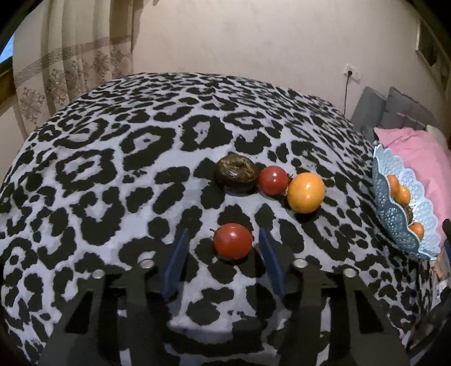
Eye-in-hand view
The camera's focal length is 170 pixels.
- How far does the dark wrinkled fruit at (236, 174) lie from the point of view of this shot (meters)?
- The dark wrinkled fruit at (236, 174) appears at a camera distance of 0.155 m.
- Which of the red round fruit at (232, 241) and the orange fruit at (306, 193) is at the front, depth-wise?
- For the red round fruit at (232, 241) versus the orange fruit at (306, 193), closer to the camera is the red round fruit.
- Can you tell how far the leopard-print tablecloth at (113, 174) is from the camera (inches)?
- From where the picture was taken, the leopard-print tablecloth at (113, 174) is about 6.1 in away.
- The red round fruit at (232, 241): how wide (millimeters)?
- Side to side, the width of the red round fruit at (232, 241) is about 28 mm.
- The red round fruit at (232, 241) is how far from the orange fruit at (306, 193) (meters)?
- Measured in 3D, the distance from the orange fruit at (306, 193) to the red round fruit at (232, 241) is 0.079 m.
